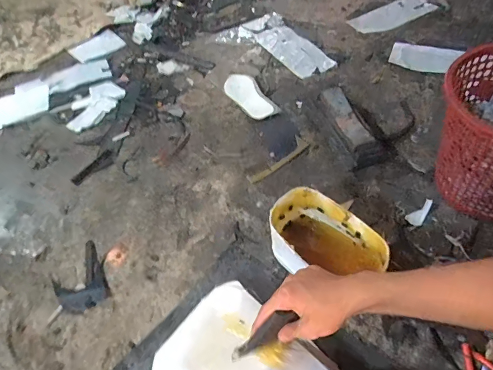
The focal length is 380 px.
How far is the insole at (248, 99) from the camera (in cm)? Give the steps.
Endpoints: (229, 75), (271, 115)
True size ≈ 16.1 cm
Size in the image = √((271 - 229)² + (115 - 75)²) = 58 px
Depth = focal length · true size / size in the image = 380 · 16.1 / 58 = 105.5 cm
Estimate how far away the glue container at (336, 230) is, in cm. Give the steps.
Endpoints: (271, 247), (389, 247)
True size ≈ 20.3 cm
Size in the image = 389 - 271 = 118 px
Depth = focal length · true size / size in the image = 380 · 20.3 / 118 = 65.4 cm
